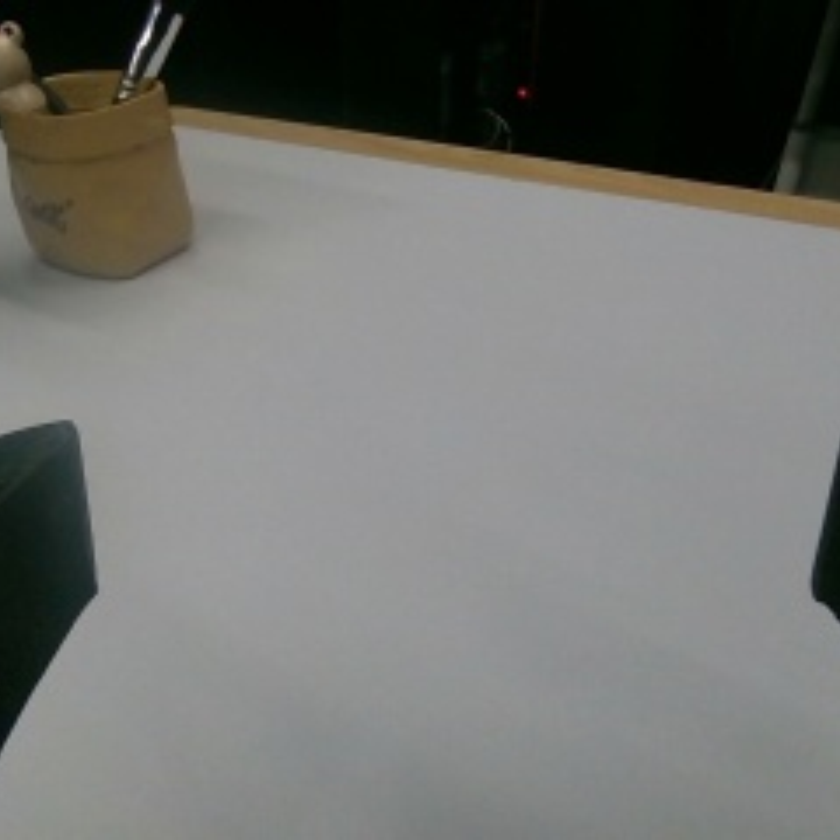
Set the gripper width for the pen holder @ column 92, row 155: how wide is it in m? No need to be exact.

0.08 m

